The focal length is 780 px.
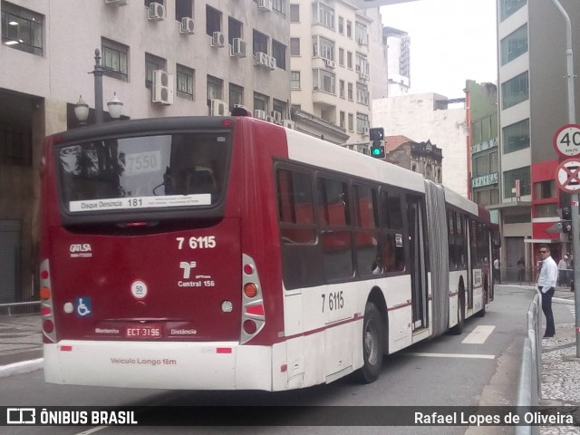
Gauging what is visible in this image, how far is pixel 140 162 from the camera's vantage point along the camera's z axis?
7.93 m

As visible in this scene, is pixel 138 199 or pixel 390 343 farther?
pixel 390 343

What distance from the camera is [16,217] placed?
27312mm

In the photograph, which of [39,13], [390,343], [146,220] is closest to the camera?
[146,220]

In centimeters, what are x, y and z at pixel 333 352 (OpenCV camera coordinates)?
(49, 155, 891)

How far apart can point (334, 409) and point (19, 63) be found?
1779cm

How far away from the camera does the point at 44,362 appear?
8156 millimetres

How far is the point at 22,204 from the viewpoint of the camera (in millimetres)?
27641

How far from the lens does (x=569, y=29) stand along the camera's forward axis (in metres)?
14.4

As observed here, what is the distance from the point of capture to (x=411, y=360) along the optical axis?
42.8ft

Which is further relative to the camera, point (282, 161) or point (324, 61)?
point (324, 61)

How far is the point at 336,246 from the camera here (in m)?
9.37

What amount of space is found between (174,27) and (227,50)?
4.58 metres

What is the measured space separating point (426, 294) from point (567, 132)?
365 cm

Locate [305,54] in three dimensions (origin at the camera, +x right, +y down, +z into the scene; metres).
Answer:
(1.26, -12.88, 61.47)

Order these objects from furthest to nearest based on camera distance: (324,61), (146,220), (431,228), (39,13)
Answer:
(324,61) > (39,13) > (431,228) > (146,220)

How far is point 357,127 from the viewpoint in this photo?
215ft

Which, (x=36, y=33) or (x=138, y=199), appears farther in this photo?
(x=36, y=33)

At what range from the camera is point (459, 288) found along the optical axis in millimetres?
17328

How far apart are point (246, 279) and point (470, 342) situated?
948cm

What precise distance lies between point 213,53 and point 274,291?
2757cm

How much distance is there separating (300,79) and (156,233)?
54582 millimetres

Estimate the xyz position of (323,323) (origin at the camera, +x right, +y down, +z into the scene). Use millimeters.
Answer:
(380, 1191, 8688)
